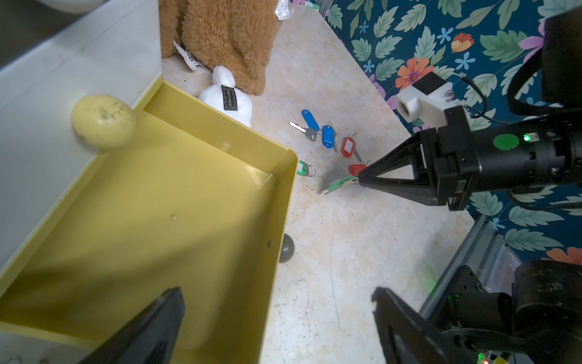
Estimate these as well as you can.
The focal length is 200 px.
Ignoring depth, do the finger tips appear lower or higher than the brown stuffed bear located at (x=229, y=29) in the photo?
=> lower
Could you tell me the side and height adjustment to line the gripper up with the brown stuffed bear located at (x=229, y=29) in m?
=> 0.068 meters to the left and 0.136 meters up
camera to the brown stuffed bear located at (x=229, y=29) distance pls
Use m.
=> 0.262 meters
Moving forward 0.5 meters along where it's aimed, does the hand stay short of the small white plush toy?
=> no
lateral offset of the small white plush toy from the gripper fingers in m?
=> 0.070 meters to the left
